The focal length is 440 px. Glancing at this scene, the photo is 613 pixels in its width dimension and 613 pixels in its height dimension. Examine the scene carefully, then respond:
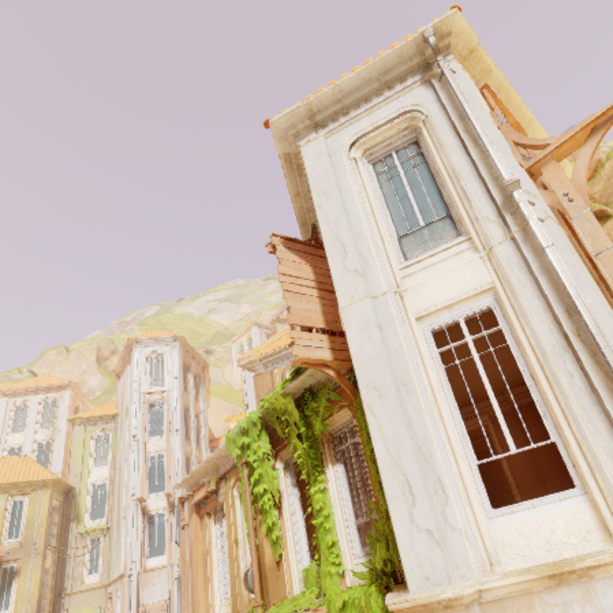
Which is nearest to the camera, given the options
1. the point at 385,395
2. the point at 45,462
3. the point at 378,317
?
the point at 385,395

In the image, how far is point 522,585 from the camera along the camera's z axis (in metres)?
4.36

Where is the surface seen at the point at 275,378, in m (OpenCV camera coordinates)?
(-1.18, 2.88, 17.48)

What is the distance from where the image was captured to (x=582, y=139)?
20.2ft

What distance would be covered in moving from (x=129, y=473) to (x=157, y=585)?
23.5ft

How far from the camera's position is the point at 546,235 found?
17.7ft

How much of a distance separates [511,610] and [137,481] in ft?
98.4

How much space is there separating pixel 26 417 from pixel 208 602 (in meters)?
35.5

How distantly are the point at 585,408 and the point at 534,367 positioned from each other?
2.47 feet

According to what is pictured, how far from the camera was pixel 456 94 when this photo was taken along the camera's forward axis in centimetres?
709

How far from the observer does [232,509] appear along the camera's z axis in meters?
13.7

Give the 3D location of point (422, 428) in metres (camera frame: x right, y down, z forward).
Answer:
(1.53, 1.59, 5.56)

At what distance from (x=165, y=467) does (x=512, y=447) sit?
98.5 ft

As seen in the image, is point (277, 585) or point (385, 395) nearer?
point (385, 395)

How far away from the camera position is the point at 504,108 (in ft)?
28.2

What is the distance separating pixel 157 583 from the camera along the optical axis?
1065 inches

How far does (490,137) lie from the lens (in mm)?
6698

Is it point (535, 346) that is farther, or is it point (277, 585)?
point (277, 585)

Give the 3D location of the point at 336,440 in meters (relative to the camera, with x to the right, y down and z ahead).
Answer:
(0.74, 3.15, 10.18)

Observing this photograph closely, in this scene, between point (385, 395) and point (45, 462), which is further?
point (45, 462)

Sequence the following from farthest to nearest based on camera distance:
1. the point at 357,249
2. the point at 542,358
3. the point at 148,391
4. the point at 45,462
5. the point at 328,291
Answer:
the point at 45,462 > the point at 148,391 > the point at 328,291 > the point at 357,249 > the point at 542,358

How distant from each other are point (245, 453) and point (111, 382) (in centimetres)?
5203

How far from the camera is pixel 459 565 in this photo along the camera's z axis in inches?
187
